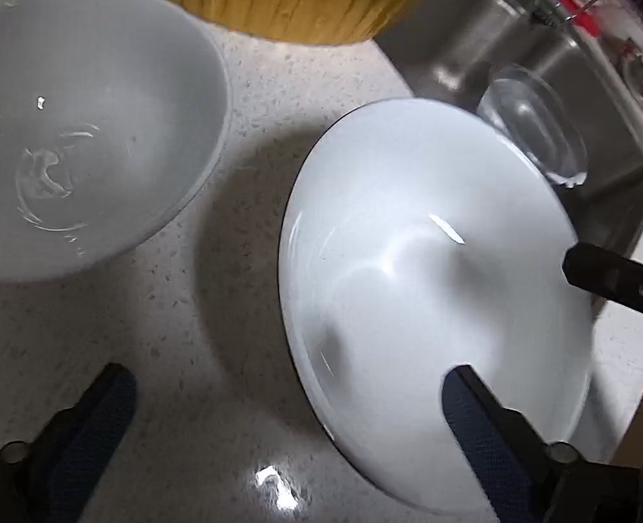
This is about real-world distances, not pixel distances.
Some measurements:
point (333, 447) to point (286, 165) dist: 13.6 cm
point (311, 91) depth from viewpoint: 21.6 cm
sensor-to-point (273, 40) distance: 21.9 cm
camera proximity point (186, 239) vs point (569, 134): Point (186, 239)
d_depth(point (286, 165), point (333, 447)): 3.2 cm
